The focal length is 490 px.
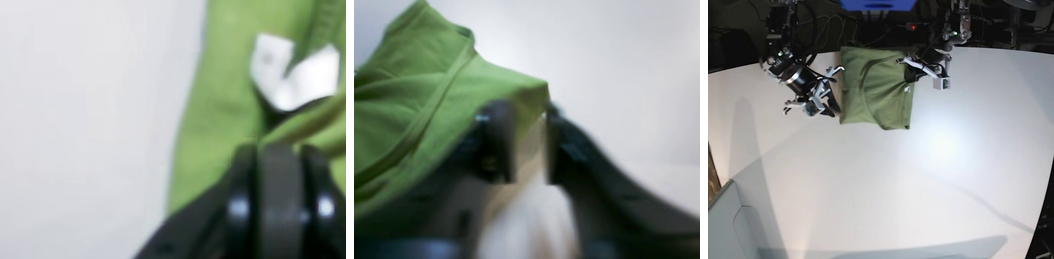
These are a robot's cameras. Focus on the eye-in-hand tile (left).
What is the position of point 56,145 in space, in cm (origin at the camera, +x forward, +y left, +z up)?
(12.3, 2.7, -0.5)

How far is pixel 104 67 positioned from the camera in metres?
0.128

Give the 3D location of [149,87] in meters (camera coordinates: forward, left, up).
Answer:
(0.130, 0.005, 0.010)

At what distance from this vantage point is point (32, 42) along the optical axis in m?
0.124

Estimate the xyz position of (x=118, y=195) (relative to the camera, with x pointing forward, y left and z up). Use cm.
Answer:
(12.5, 1.3, -1.7)

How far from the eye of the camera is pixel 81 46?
0.127 meters

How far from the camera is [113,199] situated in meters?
0.125

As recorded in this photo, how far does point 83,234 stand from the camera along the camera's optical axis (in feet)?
0.399

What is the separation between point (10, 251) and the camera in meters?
0.118

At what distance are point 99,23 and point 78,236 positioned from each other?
5.2cm

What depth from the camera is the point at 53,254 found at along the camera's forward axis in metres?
0.120

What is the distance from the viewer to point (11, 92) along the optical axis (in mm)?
122

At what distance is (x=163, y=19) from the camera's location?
133mm
